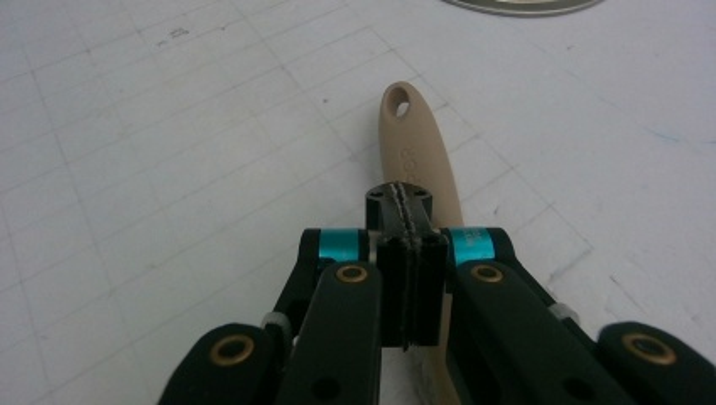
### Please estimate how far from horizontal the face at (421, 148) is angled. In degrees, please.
15 degrees

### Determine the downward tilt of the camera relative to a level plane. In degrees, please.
63 degrees

